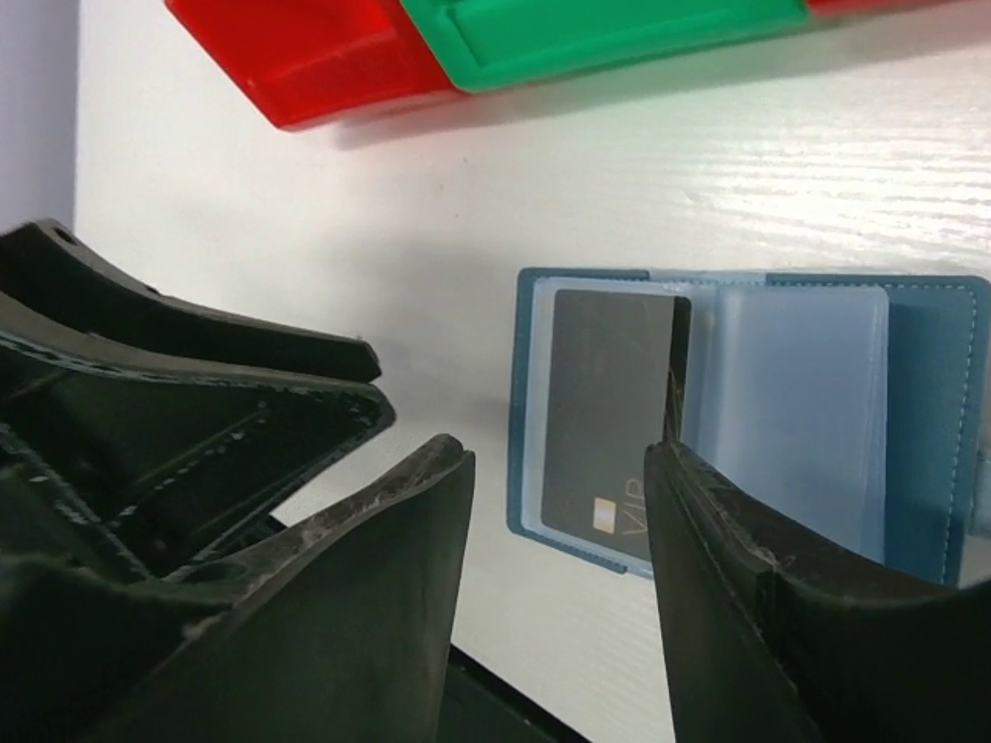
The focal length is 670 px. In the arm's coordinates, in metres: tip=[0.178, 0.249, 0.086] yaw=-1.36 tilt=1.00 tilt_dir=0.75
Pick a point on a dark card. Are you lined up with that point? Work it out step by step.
Dark card: pixel (618, 332)
Spot straight below the gripper: (700, 418)
Gap right in the image ≈ -0.030 m
Gap up in the image ≈ 0.026 m
Image right, in the arm's axes = (cos(yaw), sin(yaw)) = (cos(-1.36), sin(-1.36)) = (0.209, -0.978)
Image up, in the arm's axes = (-sin(yaw), cos(yaw)) = (0.978, 0.209)
Move = gap right × image right + gap up × image up = -0.030 × (0.209, -0.978) + 0.026 × (0.978, 0.209) = (0.019, 0.035) m
New position = tip + move = (0.178, 0.249) + (0.019, 0.035) = (0.197, 0.284) m
Length of the move = √(0.019² + 0.035²) = 0.040 m
Lined up (within 0.02 m)? 0.040 ≥ 0.02, so no
